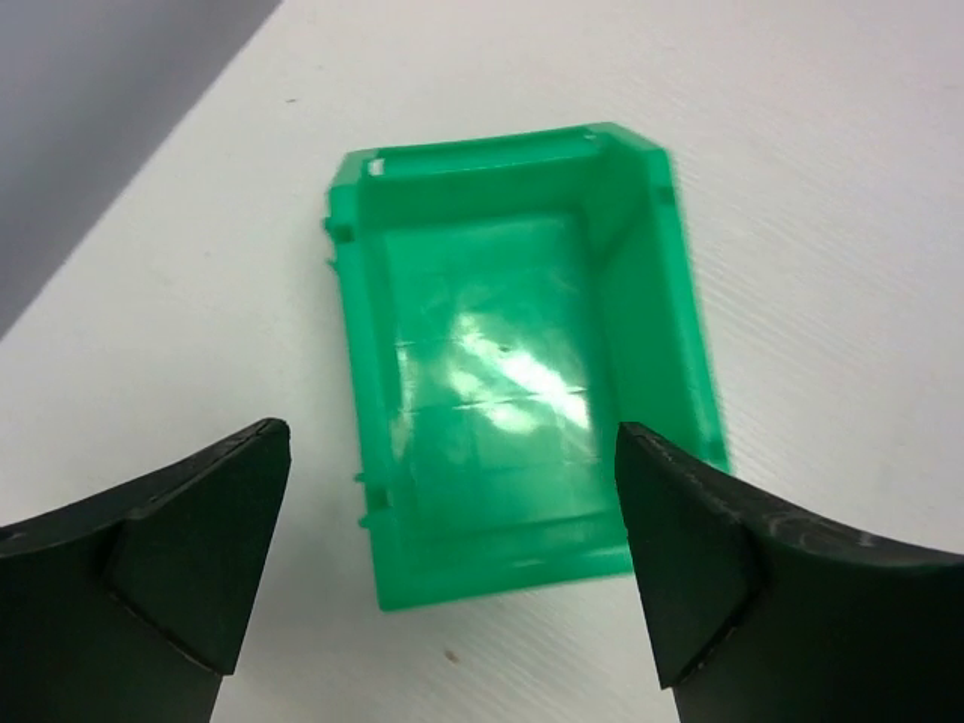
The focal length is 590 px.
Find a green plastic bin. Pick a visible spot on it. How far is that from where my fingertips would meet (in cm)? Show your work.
Where the fingertips would meet: at (449, 434), depth ≈ 14.9 cm
Green plastic bin: at (514, 271), depth ≈ 27.9 cm
Forward = object depth - fingertip depth = 27.9 - 14.9 = 13.0 cm
Right of the fingertips ≈ 2.6 cm
Down from the fingertips ≈ -6.2 cm
Distance = sqrt(forward^2 + right^2 + down^2) = sqrt(13.0^2 + 2.6^2 + (-6.2)^2) = 14.6 cm
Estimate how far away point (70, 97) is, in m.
0.277
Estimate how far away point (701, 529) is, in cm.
9.3
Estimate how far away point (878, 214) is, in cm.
28.9
